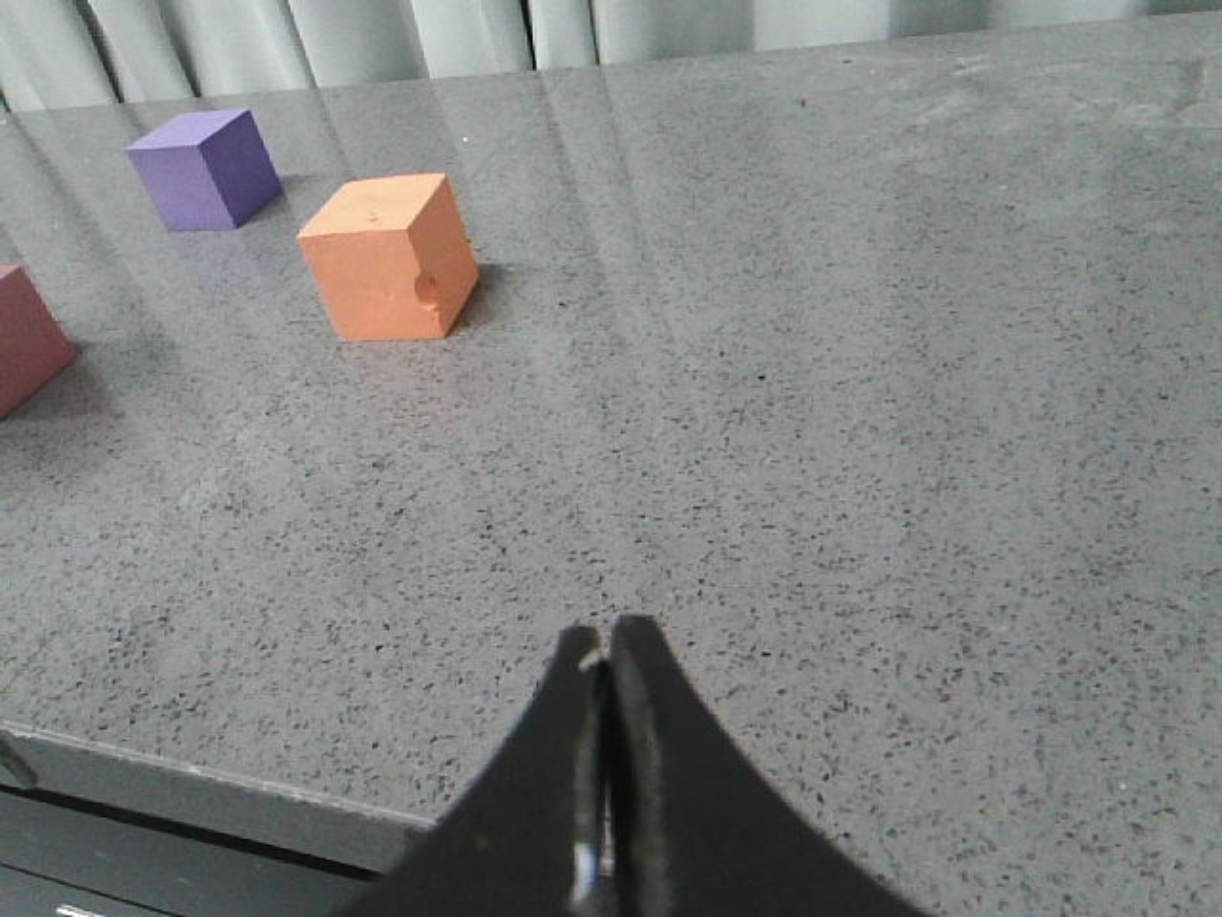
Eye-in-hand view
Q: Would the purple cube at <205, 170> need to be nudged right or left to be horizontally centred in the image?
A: right
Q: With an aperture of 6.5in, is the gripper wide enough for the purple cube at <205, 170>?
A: Yep
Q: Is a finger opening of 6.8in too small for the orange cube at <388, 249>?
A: Nope
